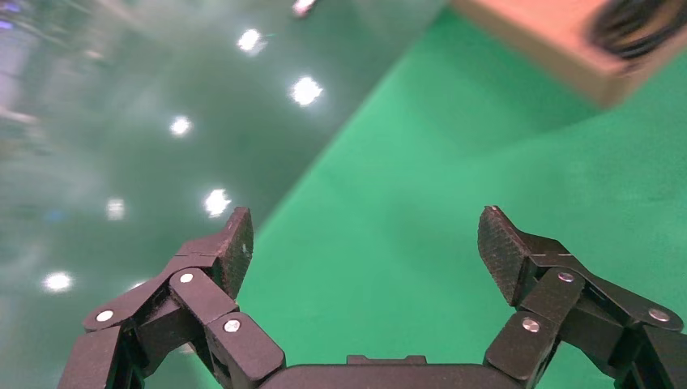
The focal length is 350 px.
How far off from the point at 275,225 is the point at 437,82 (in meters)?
0.231

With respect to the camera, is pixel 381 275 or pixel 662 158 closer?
pixel 662 158

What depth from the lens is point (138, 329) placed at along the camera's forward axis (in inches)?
3.72

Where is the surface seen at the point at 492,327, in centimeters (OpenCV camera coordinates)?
(11.5, 10.0, 27.3)

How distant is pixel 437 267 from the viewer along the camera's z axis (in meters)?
0.303

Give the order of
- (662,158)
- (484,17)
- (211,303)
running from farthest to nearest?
(484,17), (662,158), (211,303)

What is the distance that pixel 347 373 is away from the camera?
0.238 ft

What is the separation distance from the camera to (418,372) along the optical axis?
7.2 cm

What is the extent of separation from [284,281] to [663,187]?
0.331 m

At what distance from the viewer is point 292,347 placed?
0.361 metres

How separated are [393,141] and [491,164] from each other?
97 millimetres

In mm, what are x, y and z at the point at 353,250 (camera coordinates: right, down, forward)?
(9, 51, 347)

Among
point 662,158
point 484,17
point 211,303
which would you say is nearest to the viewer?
point 211,303

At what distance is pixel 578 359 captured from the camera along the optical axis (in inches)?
9.54

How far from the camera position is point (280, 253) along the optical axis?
39.4 cm

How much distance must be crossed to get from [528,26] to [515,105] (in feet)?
0.200

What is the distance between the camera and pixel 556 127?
10.96 inches

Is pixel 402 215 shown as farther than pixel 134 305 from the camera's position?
Yes

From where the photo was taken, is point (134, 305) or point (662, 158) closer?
point (134, 305)

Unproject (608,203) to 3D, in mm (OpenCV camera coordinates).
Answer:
(190, 4, 251)

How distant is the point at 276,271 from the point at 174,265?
0.284 meters

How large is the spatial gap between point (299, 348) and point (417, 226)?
173 millimetres

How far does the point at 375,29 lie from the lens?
0.452 meters
